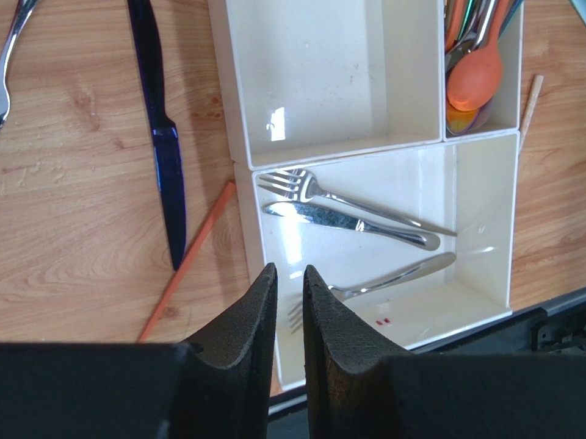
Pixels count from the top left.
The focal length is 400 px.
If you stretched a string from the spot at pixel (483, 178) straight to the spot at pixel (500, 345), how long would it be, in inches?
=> Measured point to point, the spot at pixel (483, 178) and the spot at pixel (500, 345) are 9.3 inches apart.
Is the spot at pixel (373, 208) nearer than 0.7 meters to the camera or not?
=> Yes.
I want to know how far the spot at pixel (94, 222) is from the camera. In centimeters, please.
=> Seen from the camera, the spot at pixel (94, 222) lies at a depth of 29.8 centimeters.
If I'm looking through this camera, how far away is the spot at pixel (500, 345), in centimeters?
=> Relative to the camera, the spot at pixel (500, 345) sits at a depth of 47.8 centimeters.
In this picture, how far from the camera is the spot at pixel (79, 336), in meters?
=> Along the camera's viewing axis, the spot at pixel (79, 336) is 0.312 meters out.
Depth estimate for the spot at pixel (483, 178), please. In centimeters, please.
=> The spot at pixel (483, 178) has a depth from the camera of 36.3 centimeters.
